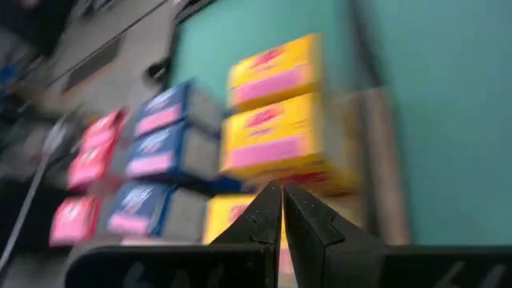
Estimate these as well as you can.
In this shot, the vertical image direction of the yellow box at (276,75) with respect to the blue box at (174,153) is up.
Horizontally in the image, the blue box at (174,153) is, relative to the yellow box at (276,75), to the left.
